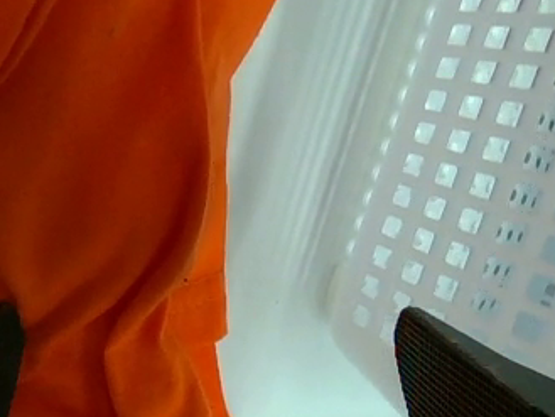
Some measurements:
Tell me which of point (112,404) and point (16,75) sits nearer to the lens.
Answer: point (16,75)
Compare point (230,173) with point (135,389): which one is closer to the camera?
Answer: point (135,389)
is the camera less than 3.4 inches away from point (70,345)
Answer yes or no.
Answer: no
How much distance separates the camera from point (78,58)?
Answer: 5.1 inches
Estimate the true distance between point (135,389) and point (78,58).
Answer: 3.0 inches
